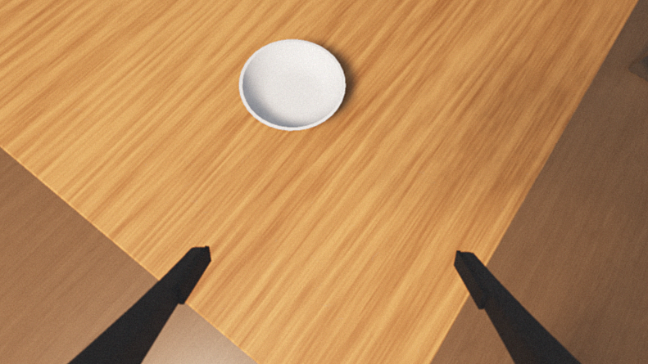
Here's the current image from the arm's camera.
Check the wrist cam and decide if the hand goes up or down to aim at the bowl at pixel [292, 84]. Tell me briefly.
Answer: Up.
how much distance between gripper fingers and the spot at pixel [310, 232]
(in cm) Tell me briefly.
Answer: approx 17.0 cm
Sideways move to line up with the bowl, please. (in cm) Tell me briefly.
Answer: About 4.8 cm to the left.
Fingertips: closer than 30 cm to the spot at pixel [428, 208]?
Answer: Yes
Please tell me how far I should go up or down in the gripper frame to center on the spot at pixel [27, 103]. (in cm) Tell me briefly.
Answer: 3.6 cm up in the tool frame.
